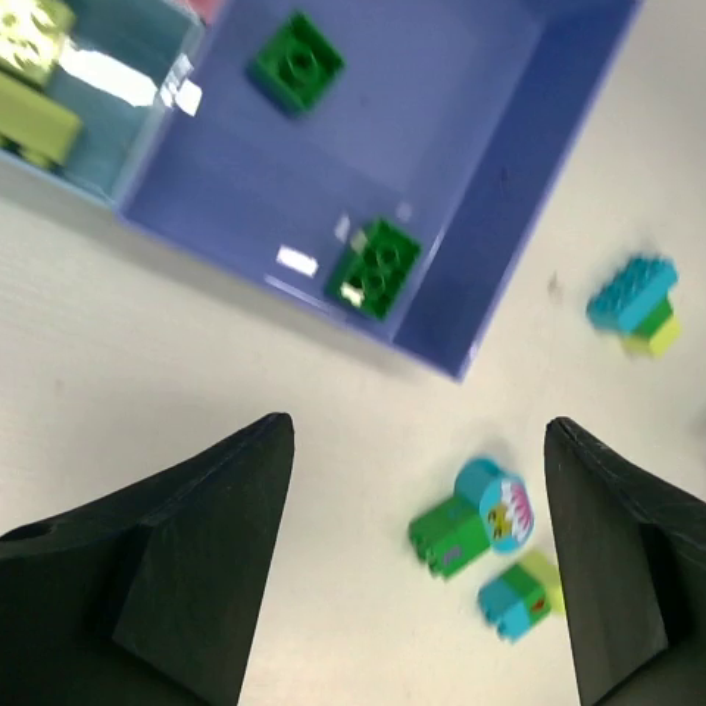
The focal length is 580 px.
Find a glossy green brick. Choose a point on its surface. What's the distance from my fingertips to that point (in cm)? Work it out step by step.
Where the fingertips would meet: at (413, 427), depth ≈ 14.9 cm
Glossy green brick: at (299, 65), depth ≈ 26.3 cm
Ahead = object depth − fingertip depth = 26.3 − 14.9 = 11.4 cm
Right of the fingertips ≈ -5.7 cm
Down from the fingertips ≈ -15.3 cm
Total distance = √(ahead² + right² + down²) = √(11.4² + (-5.7)² + (-15.3)²) = 19.9 cm
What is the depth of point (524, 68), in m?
0.344
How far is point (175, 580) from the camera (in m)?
0.085
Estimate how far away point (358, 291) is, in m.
0.302
